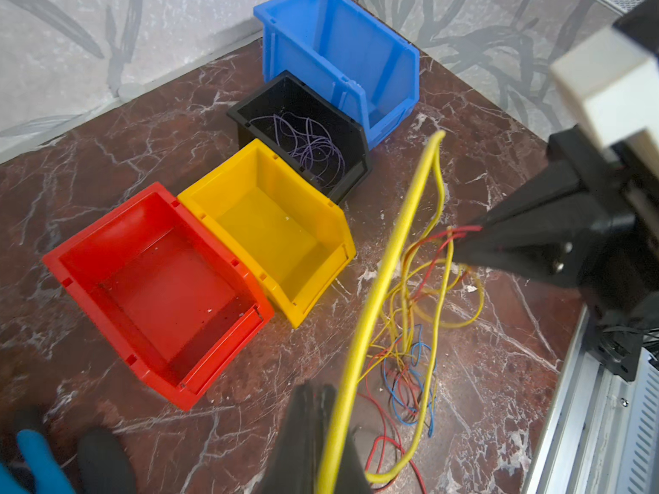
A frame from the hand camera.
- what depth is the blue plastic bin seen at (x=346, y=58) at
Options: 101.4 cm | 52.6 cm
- 52.6 cm
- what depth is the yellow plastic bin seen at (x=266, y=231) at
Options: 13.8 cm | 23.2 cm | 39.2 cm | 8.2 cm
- 39.2 cm
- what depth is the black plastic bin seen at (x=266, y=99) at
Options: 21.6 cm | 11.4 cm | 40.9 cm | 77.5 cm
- 40.9 cm
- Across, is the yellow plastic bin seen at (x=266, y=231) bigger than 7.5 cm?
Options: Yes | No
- Yes
